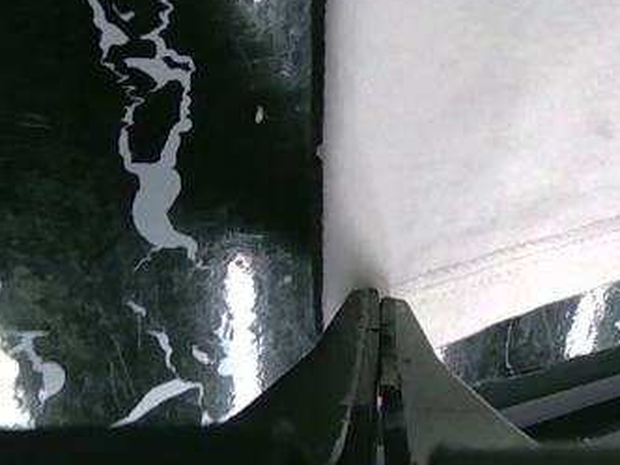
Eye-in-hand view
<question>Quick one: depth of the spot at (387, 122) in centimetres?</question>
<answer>Around 13.2cm.</answer>
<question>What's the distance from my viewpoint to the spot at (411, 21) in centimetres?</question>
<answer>Roughly 12.2cm from the viewpoint.</answer>
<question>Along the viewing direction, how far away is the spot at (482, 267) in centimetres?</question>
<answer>Close to 16.1cm.</answer>
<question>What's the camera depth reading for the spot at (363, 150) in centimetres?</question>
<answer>13.4cm.</answer>
